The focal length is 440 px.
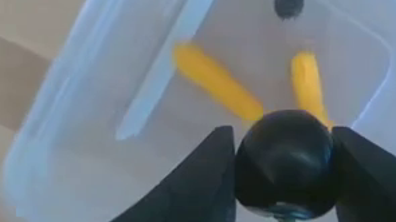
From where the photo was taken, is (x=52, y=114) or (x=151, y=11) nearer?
(x=151, y=11)

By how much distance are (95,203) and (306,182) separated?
201 millimetres

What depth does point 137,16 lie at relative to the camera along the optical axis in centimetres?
22.8

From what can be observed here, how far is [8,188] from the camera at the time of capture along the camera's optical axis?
10.63 inches

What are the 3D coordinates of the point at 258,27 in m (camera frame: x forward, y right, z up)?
(0.225, 0.032, 0.044)

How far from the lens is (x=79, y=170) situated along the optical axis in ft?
0.861

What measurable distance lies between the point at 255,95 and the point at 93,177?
0.348ft

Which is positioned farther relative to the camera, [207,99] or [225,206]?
[207,99]

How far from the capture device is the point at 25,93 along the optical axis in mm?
249

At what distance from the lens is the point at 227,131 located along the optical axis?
0.338 feet

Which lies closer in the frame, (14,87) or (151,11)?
(151,11)

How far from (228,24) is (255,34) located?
0.59 inches

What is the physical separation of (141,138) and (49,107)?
54 mm

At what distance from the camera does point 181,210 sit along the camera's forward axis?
0.219 feet

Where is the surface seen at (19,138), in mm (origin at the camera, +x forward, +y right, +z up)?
(258, -100, -15)

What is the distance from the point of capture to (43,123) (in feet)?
0.834

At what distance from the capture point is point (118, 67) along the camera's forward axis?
239mm
